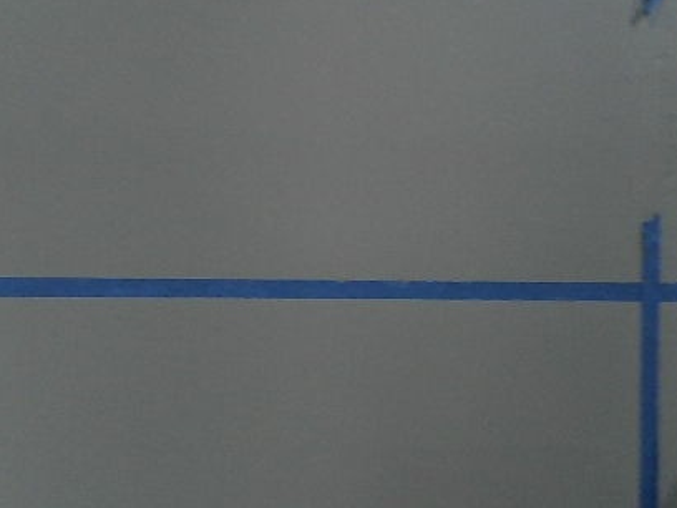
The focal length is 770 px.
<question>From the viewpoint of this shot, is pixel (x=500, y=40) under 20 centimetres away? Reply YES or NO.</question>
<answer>NO</answer>
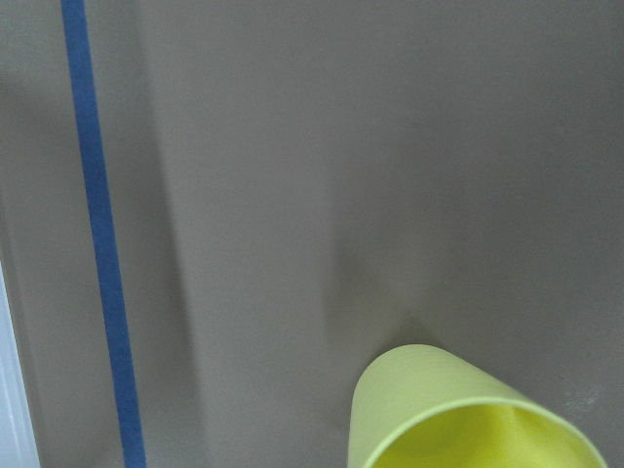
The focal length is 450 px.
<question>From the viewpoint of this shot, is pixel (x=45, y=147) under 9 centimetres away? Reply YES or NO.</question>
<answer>NO</answer>
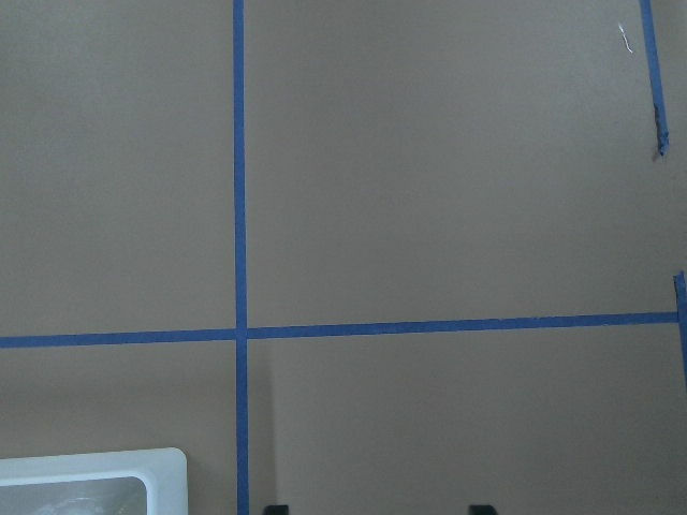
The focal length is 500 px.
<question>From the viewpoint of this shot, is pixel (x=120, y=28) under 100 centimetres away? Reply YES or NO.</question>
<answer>YES</answer>
